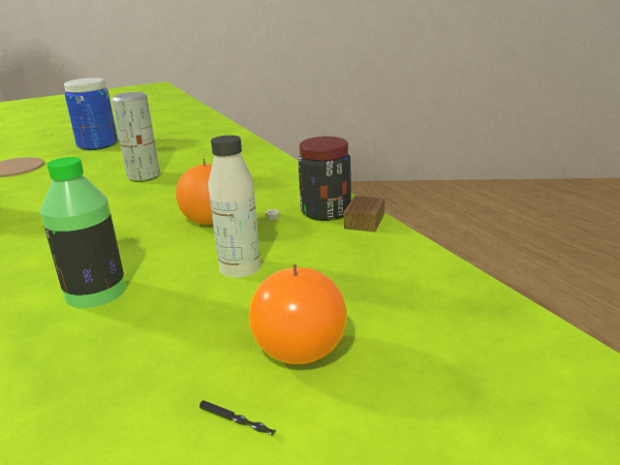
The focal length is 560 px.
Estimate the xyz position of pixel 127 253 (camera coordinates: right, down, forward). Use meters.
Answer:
(-0.218, 0.025, 0.663)

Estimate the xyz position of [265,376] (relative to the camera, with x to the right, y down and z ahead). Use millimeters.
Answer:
(-36, 116, 450)

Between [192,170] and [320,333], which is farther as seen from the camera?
[192,170]

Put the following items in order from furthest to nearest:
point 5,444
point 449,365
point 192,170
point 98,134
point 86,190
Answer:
point 98,134, point 192,170, point 86,190, point 449,365, point 5,444

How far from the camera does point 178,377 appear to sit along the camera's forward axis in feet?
1.49

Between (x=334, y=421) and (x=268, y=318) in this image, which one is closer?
(x=334, y=421)

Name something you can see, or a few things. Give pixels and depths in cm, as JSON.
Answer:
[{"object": "jar", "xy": [325, 177], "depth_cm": 69.0}, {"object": "block", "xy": [364, 213], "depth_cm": 67.9}, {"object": "can", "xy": [136, 136], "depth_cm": 85.6}, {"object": "bottle", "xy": [81, 236], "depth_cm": 52.6}]

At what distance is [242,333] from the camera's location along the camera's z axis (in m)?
0.51

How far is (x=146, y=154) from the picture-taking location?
0.87 meters

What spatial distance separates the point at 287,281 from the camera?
1.442 ft

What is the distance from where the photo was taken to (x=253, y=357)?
1.550 feet

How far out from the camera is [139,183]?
0.89 m

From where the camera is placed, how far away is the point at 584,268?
242.4 centimetres

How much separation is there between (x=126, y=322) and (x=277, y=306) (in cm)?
18.5

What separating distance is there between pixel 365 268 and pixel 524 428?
0.25 metres

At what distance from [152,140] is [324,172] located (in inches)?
13.22

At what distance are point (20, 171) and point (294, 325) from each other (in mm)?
741

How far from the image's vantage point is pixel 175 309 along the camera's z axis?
1.793 ft
